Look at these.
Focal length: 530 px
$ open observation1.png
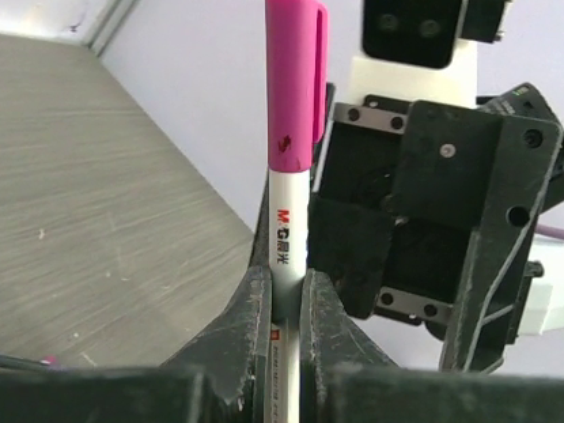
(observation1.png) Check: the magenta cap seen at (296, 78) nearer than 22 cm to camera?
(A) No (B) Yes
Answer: B
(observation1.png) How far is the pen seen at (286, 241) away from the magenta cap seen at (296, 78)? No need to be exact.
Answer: 4 cm
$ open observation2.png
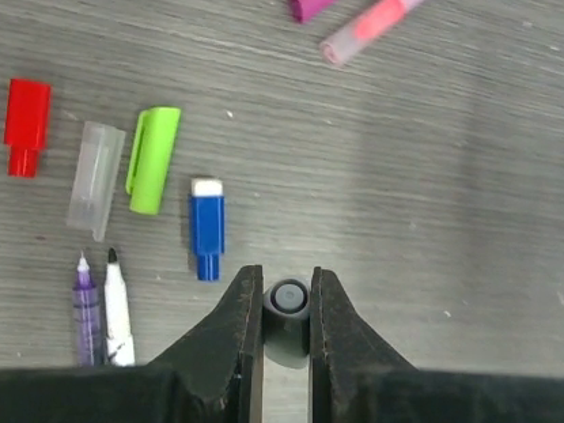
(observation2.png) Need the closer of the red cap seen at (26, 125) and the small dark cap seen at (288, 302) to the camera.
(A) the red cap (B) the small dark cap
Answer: B
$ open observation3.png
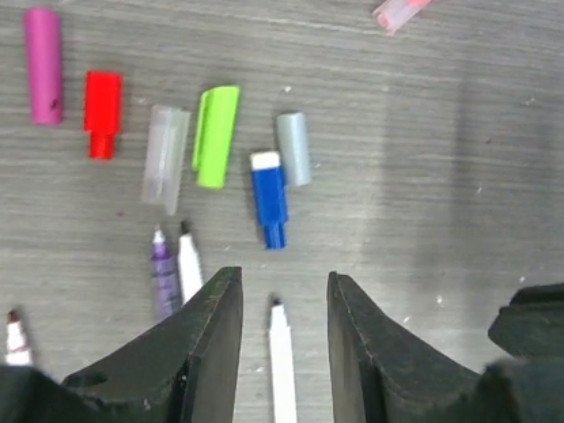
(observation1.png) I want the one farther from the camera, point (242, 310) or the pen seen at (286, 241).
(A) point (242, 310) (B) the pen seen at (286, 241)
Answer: B
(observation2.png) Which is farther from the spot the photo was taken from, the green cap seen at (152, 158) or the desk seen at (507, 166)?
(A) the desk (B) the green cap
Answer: A
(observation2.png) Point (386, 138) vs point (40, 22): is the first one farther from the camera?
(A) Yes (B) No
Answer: A
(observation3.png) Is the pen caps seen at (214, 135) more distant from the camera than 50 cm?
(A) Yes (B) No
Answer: B
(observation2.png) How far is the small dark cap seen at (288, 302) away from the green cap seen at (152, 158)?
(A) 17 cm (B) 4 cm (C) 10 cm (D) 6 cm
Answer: C
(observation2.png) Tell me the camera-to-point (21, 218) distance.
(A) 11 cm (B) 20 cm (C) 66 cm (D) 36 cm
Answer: B
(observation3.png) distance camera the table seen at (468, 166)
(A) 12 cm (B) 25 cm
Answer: B
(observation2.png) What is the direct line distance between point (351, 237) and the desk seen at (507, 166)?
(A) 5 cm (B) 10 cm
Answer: B
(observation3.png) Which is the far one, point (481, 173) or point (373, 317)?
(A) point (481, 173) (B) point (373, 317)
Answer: A
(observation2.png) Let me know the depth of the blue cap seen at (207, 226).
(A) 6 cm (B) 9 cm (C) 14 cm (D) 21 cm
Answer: D
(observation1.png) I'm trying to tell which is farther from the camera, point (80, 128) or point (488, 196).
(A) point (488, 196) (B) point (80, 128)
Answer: B
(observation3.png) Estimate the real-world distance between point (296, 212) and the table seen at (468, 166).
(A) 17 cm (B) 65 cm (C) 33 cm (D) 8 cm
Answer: D
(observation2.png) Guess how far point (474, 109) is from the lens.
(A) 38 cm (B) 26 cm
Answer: B
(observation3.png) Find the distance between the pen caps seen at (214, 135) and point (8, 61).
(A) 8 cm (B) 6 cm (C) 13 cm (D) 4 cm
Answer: A
